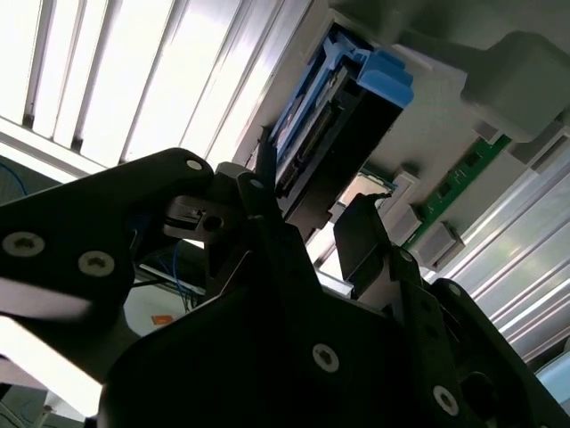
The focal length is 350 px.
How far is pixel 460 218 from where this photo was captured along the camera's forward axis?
30.2cm

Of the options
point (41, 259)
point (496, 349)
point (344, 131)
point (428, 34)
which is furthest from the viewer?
point (428, 34)

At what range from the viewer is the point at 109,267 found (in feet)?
0.217

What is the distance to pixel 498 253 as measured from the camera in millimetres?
326

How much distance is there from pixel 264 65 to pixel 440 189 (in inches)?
6.54

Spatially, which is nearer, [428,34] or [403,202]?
[428,34]

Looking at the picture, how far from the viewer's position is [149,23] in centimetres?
24.1

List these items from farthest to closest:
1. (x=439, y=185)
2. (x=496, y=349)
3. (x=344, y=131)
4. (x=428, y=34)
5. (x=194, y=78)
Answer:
1. (x=439, y=185)
2. (x=194, y=78)
3. (x=428, y=34)
4. (x=344, y=131)
5. (x=496, y=349)

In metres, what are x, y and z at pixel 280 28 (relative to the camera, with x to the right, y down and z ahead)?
(-0.002, -0.125, 0.239)

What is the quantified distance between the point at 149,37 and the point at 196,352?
24.9 cm

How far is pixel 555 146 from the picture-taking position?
0.244 m

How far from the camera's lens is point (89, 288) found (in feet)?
0.200

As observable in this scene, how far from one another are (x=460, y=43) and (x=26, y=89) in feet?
1.048

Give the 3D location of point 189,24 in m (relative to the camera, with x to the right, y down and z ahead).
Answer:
(-0.065, -0.129, 0.240)

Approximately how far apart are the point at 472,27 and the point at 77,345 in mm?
272

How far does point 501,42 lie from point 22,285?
0.498 ft

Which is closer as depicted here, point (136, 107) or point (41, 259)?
point (41, 259)

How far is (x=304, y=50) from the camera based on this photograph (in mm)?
239

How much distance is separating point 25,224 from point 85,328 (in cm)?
2.3

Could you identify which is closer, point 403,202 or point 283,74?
point 283,74

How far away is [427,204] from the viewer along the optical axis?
0.288 m

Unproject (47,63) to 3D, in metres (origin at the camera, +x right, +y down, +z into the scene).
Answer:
(-0.175, -0.110, 0.259)

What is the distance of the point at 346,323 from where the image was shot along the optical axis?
7.9cm
